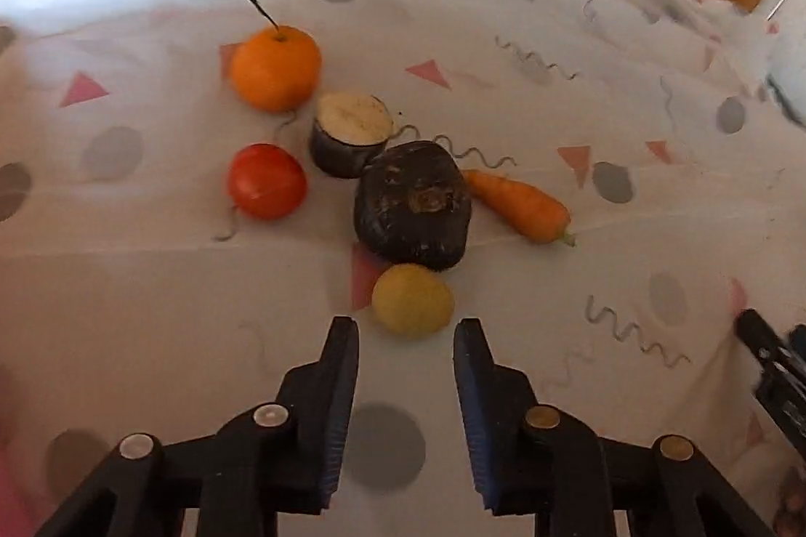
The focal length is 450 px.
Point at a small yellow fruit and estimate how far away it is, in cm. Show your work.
Position in the image: (413, 302)
Opposite edges: (381, 274), (441, 330)
Span in the image = √((441 − 381)² + (330 − 274)²) = 82 px
Real span ≈ 2.8 cm
Depth = focal length × real span ÷ span in the image = 450 × 2.8 ÷ 82 = 15.4 cm
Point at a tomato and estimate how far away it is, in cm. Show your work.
Position in the image: (267, 181)
Opposite edges: (247, 146), (283, 217)
Span in the image = √((283 − 247)² + (217 − 146)²) = 80 px
Real span ≈ 2.9 cm
Depth = focal length × real span ÷ span in the image = 450 × 2.9 ÷ 80 = 16.3 cm
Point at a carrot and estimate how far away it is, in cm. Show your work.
Position in the image: (521, 205)
Opposite edges: (469, 169), (566, 236)
Span in the image = √((566 − 469)² + (236 − 169)²) = 118 px
Real span ≈ 5.2 cm
Depth = focal length × real span ÷ span in the image = 450 × 5.2 ÷ 118 = 19.8 cm
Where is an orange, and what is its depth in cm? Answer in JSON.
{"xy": [275, 70], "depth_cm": 17.5}
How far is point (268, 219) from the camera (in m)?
0.161
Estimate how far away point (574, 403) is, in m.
0.158
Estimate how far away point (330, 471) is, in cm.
6.7
